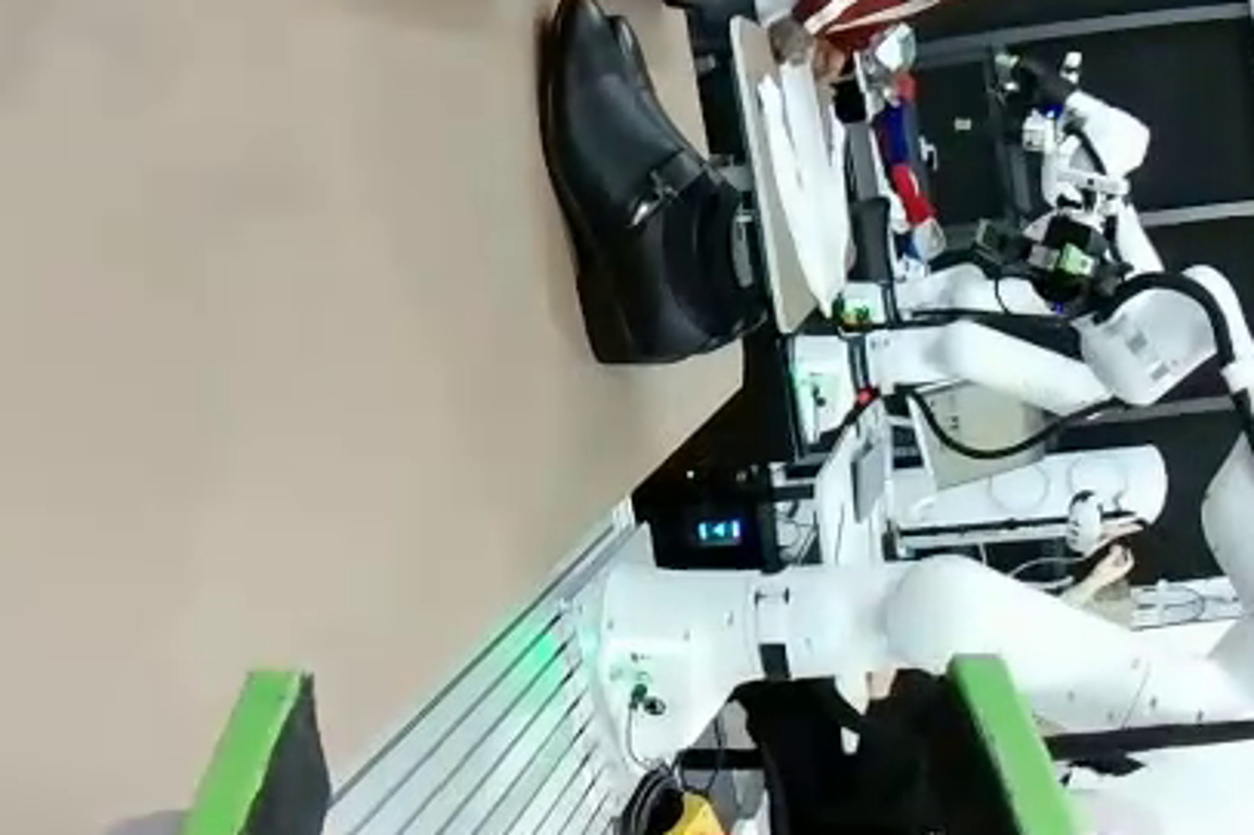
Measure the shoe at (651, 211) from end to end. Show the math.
Physical size ≈ 25.4 cm
Edges: (603, 9), (685, 354)
Size in the image = √((685 - 603)² + (354 - 9)²) = 355 px
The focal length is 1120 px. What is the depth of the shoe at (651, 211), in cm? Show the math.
Distance = focal length · physical size / size in the image = 1120 · 25.4 / 355 = 80.1 cm
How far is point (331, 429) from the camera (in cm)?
48.0
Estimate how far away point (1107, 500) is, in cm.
317.6
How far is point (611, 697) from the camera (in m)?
1.039
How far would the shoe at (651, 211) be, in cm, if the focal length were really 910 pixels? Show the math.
Distance = focal length · physical size / size in the image = 910 · 25.4 / 355 = 65.1 cm
